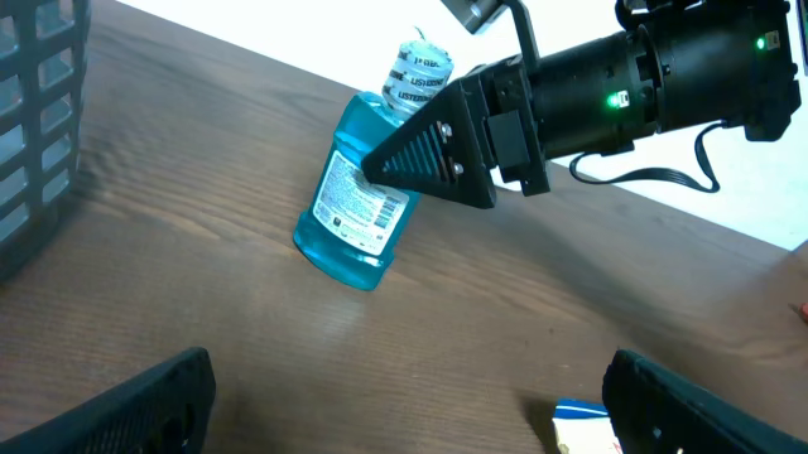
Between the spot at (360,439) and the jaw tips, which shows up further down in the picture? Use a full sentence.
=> The spot at (360,439) is further down in the picture.
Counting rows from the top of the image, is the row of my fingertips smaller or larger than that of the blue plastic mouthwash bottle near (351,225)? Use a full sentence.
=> The row number is larger for the fingertips.
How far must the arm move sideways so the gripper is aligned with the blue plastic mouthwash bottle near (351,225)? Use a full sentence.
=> Lining my fingers up with the blue plastic mouthwash bottle near (351,225) takes a sideways move of 3.7 cm left.
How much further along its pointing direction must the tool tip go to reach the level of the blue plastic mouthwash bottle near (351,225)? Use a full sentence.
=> The forward distance from the fingertips along the approach axis to the blue plastic mouthwash bottle near (351,225) is 17.9 cm.
